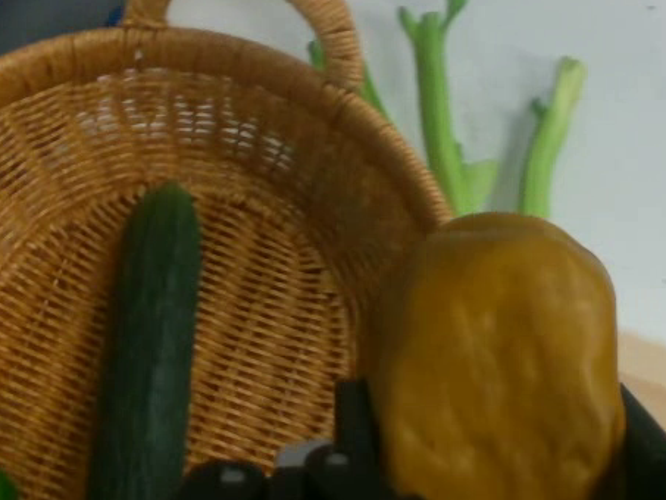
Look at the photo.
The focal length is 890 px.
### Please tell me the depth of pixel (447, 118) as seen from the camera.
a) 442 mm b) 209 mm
a)

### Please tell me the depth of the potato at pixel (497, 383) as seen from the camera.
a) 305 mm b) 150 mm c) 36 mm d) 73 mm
b)

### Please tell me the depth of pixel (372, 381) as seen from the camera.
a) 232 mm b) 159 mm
b)

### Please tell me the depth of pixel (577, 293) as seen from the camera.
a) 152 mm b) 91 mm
a)

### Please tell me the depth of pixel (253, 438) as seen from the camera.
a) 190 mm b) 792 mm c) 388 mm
c)

